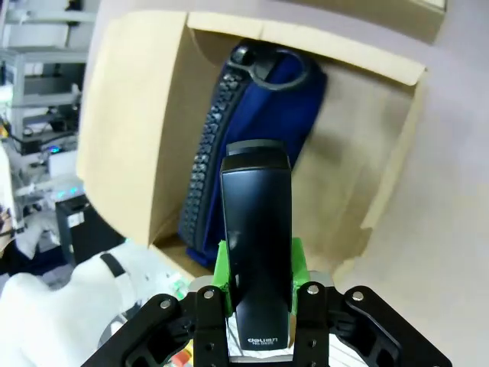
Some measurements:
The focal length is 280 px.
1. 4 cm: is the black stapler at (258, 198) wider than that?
no
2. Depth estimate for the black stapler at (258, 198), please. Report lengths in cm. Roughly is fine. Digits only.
11
